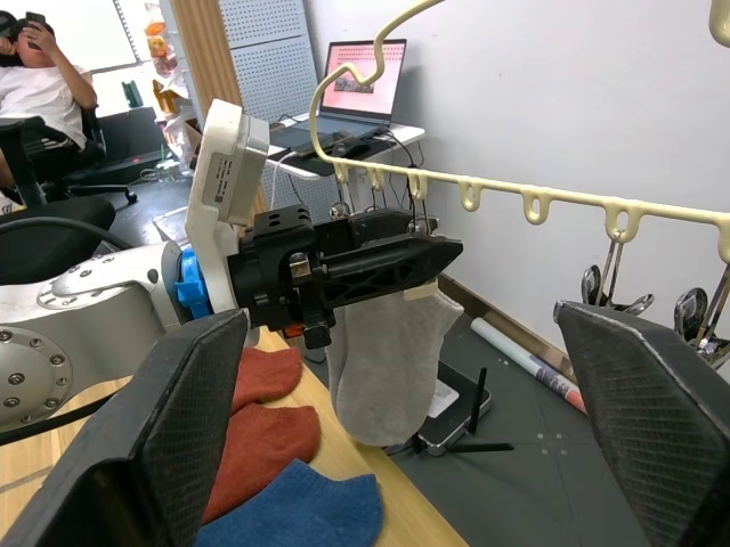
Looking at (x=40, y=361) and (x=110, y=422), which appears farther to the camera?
(x=40, y=361)

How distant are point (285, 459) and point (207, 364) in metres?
0.333

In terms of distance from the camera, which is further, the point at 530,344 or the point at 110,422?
the point at 530,344

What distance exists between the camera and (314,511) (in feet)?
1.095

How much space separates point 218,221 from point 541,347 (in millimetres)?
1084

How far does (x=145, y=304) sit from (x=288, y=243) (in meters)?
0.076

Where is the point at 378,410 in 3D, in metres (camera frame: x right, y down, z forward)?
(0.010, 0.113, 0.362)

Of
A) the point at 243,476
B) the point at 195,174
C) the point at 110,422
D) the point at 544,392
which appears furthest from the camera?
the point at 544,392

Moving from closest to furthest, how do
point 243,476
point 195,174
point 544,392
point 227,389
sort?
point 227,389 < point 195,174 < point 243,476 < point 544,392

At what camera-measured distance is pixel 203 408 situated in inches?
3.00

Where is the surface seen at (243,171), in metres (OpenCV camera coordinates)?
(-0.052, -0.042, 0.188)

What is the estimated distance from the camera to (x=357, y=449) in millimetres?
383

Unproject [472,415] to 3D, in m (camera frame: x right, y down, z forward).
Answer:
(0.235, 0.316, 0.978)

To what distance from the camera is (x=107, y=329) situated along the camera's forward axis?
0.207 m

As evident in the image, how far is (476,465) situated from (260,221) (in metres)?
0.918

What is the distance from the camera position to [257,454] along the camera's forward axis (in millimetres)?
382

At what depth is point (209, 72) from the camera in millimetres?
508

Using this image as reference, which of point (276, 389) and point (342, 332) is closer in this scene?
point (342, 332)

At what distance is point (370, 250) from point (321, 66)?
1545mm

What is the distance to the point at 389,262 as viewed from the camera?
219 millimetres

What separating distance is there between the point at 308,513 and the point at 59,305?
0.767ft

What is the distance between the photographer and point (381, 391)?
0.352 m

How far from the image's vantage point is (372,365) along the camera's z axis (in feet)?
1.103
